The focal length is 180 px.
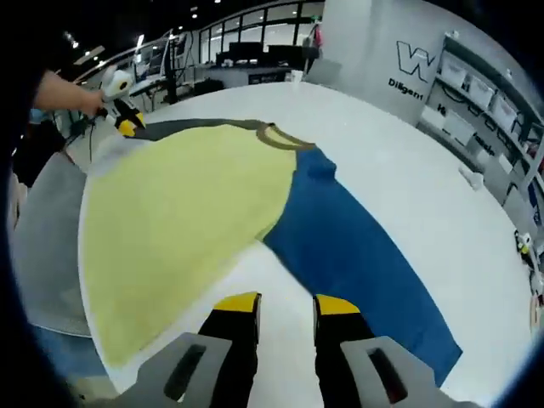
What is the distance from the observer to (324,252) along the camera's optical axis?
0.184 meters

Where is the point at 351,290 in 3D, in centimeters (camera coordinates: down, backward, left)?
(7.7, -16.0, -7.0)

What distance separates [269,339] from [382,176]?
0.317m

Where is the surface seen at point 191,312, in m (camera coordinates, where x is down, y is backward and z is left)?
(0.092, -0.133, 0.083)

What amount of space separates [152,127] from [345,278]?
1.929 ft

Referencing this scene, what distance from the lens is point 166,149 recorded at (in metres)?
0.299

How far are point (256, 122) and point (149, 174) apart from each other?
0.850ft

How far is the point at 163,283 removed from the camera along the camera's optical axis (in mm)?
145

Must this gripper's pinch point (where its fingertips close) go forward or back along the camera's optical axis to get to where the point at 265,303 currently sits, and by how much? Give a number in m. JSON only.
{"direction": "forward", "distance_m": 0.022}

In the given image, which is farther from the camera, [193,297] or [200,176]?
[200,176]

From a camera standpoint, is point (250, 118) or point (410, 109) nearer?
point (250, 118)

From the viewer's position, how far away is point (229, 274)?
0.535 feet

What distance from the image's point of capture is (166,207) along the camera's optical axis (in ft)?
0.679

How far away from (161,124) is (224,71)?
2274 millimetres

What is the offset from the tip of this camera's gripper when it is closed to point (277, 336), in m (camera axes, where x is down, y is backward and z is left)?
(0.051, -0.003, 0.015)

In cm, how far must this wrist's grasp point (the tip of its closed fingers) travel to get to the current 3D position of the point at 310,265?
5.0

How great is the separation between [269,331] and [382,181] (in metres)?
0.291

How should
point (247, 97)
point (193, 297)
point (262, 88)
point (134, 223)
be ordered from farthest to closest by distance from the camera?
point (262, 88) > point (247, 97) > point (134, 223) > point (193, 297)

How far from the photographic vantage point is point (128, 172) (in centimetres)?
25.3

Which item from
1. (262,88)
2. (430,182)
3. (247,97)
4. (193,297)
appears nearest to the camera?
(193,297)

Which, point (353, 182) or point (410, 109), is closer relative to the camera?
point (353, 182)

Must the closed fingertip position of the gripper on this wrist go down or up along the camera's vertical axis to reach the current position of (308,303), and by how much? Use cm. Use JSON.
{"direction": "down", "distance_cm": 2.9}

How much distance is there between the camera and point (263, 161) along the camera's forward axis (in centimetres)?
27.9

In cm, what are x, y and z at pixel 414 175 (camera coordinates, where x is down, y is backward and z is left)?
(-8.5, -32.1, -29.9)

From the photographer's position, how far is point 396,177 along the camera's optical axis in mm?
303

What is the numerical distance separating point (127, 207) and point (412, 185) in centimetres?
51.0

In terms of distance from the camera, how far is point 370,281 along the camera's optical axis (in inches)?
6.52
